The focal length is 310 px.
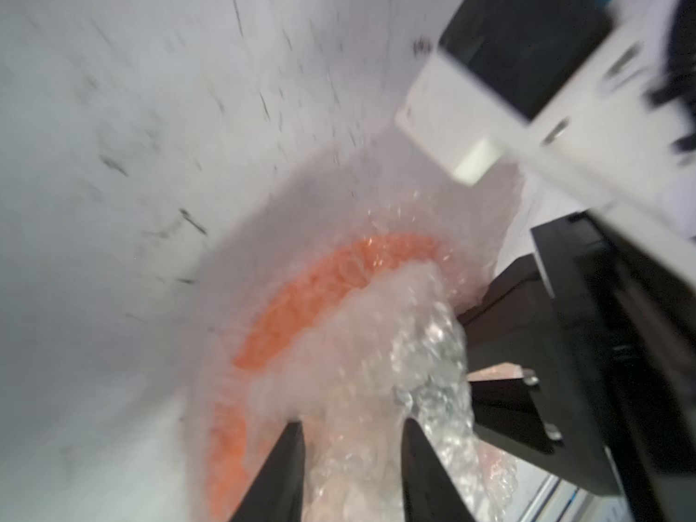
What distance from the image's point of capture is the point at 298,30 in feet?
0.406

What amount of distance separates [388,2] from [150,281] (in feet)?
0.481

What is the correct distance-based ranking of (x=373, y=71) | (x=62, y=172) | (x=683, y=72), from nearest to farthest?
(x=683, y=72)
(x=62, y=172)
(x=373, y=71)

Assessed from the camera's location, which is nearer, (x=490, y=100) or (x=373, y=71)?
(x=490, y=100)

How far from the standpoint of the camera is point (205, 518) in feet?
0.413

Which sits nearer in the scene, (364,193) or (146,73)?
(146,73)

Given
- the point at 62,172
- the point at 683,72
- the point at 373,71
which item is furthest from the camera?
the point at 373,71

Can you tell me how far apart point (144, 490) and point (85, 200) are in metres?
0.098

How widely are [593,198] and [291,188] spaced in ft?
0.328

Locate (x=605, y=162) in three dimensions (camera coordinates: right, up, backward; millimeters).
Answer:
(63, 23, -74)

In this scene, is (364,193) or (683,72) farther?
(364,193)

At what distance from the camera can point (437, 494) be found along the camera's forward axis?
0.215 ft

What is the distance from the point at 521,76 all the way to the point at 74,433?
0.165 meters

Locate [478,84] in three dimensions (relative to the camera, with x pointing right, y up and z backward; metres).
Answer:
(0.032, 0.041, -0.076)

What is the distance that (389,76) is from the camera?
141 mm

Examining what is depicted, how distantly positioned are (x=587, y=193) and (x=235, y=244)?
0.370ft

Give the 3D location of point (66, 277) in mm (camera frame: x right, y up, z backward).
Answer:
(-89, -5, -102)

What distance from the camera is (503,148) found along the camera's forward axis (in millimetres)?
80

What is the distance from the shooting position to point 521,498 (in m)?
0.207

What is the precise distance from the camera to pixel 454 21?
0.073 metres

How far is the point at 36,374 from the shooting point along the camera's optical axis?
0.101 meters

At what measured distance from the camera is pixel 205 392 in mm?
122
